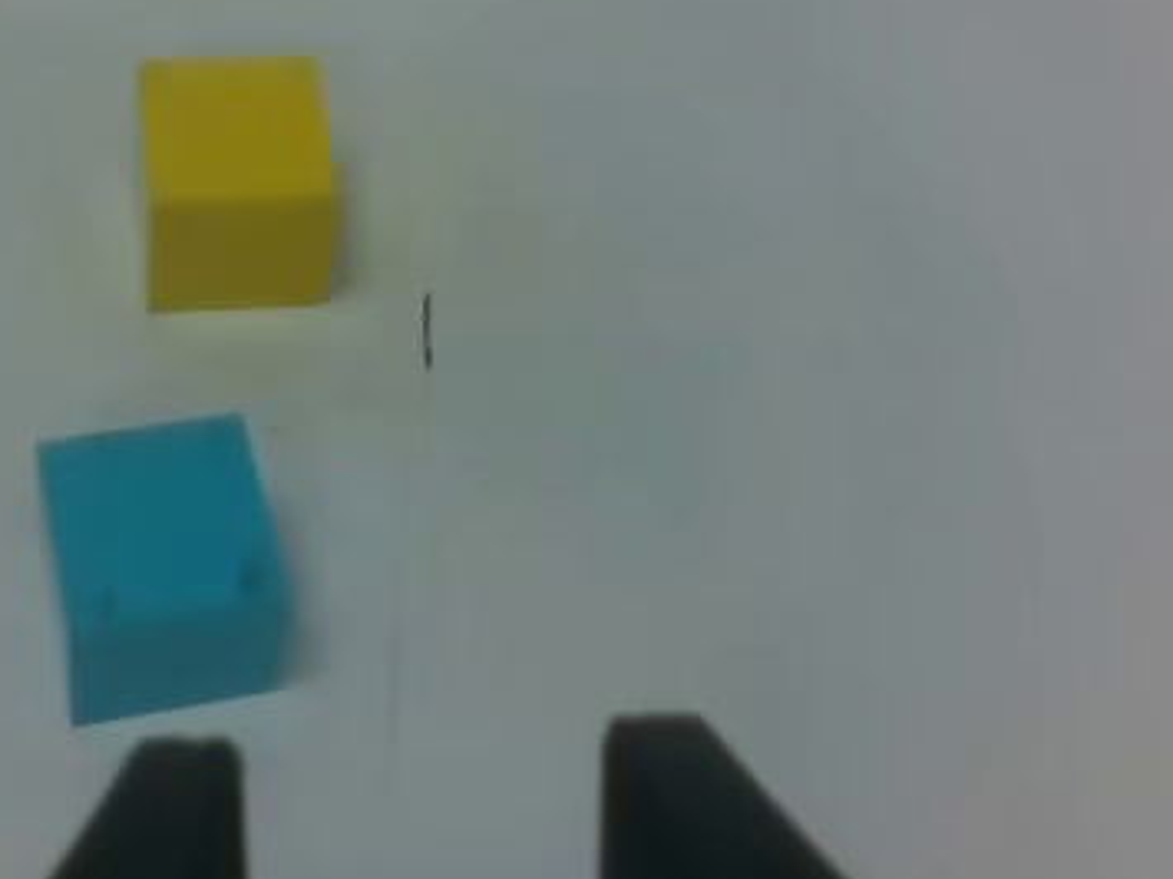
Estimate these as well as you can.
The width of the blue cube at [160, 560] is 1.6 inches.
Of the blue cube at [160, 560] and the yellow cube at [239, 183], the more remote from the camera is the yellow cube.
